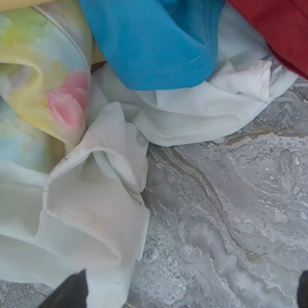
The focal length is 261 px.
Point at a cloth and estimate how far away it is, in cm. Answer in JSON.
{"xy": [153, 38], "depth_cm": 15.6}
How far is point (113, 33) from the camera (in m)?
0.162
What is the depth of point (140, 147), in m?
0.211
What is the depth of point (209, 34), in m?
0.186
